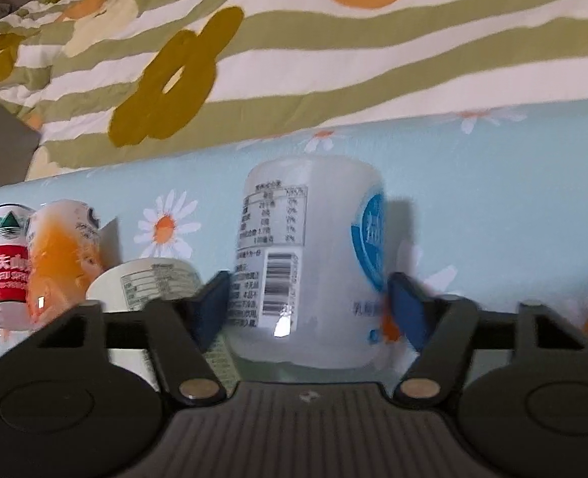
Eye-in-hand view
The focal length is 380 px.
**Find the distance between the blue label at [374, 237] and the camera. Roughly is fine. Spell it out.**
five inches

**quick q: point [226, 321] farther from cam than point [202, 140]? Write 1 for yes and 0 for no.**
0

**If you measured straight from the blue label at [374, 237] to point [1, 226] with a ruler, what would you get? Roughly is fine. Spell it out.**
eleven inches

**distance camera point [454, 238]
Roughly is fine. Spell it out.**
six inches

